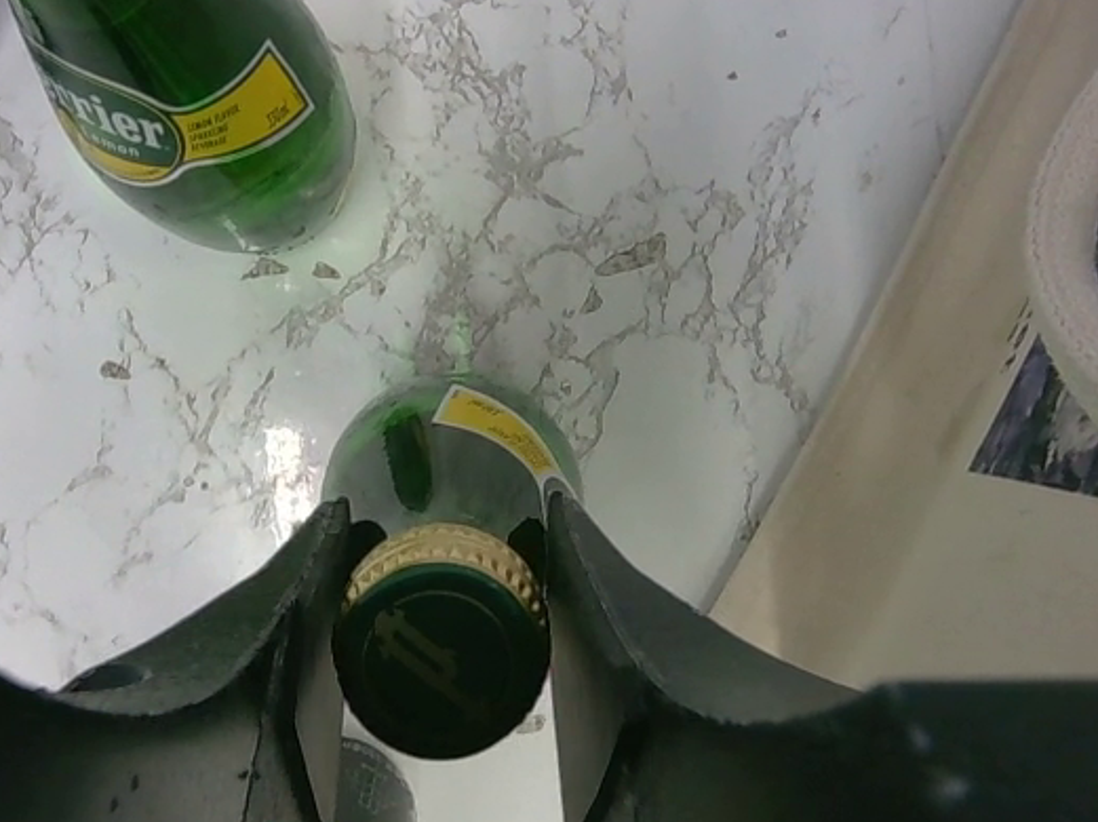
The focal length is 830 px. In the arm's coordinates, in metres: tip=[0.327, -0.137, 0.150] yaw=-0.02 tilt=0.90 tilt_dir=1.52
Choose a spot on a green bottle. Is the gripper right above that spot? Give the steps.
Green bottle: at (188, 72)
Going straight down, the gripper lands at: (451, 521)
Gap right in the image ≈ -0.048 m
Gap up in the image ≈ 0.083 m
Image right, in the arm's axes = (cos(yaw), sin(yaw)) = (cos(-0.02), sin(-0.02)) = (1.000, -0.020)
Image up, in the arm's axes = (-sin(yaw), cos(yaw)) = (0.020, 1.000)
Move = gap right × image right + gap up × image up = -0.048 × (1.000, -0.020) + 0.083 × (0.020, 1.000) = (-0.046, 0.084) m
Goal = tip + move = (0.327, -0.137) + (-0.046, 0.084) = (0.281, -0.053) m
Distance to move = √((-0.046)² + 0.084²) = 0.096 m
Lined up (within 0.02 m)? 0.096 ≥ 0.02, so no
